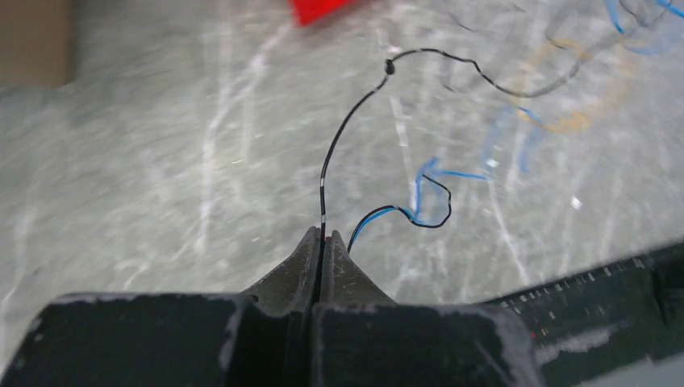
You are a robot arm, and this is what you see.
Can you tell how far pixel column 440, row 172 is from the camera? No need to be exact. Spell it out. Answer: thirty-three centimetres
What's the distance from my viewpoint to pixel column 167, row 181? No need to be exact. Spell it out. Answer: twenty-nine centimetres
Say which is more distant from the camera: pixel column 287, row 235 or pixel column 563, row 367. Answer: pixel column 563, row 367
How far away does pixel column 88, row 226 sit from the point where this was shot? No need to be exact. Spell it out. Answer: twenty-eight centimetres
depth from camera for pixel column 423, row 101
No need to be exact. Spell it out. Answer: thirty-two centimetres
